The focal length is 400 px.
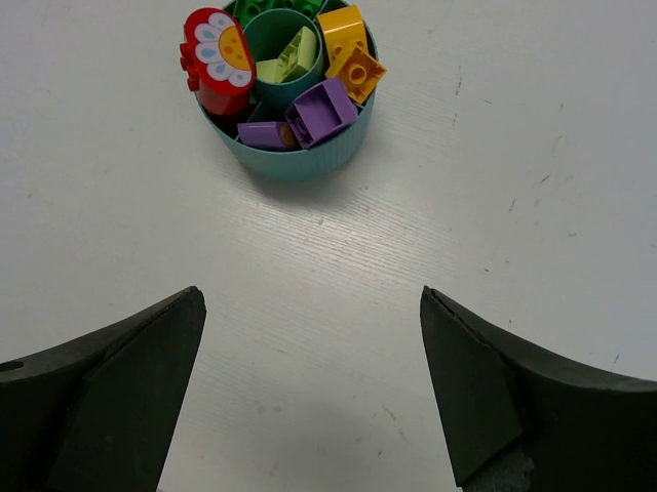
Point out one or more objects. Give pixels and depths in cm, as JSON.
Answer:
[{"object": "round teal bowl", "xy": [308, 163], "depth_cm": 33.3}, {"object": "red flower brick", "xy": [218, 59], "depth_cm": 26.9}]

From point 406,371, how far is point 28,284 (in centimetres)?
37.9

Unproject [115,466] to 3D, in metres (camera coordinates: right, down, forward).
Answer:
(-0.047, 0.048, 0.088)

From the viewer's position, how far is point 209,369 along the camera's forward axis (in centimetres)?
37.7

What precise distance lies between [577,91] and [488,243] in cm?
18.7

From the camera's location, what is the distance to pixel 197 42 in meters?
0.267

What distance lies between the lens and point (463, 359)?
0.103 m

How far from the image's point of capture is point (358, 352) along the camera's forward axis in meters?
0.375

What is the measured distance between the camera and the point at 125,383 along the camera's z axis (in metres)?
0.092

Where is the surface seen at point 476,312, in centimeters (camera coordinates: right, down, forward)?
(13.9, 5.7, 37.7)

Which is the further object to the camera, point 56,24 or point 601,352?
point 56,24

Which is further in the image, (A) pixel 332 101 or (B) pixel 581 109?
(B) pixel 581 109

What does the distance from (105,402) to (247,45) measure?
29.5 cm

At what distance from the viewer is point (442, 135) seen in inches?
15.88

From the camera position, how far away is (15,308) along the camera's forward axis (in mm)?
392

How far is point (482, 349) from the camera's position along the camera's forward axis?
90mm

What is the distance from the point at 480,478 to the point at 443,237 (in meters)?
0.313

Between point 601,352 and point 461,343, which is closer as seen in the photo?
point 461,343
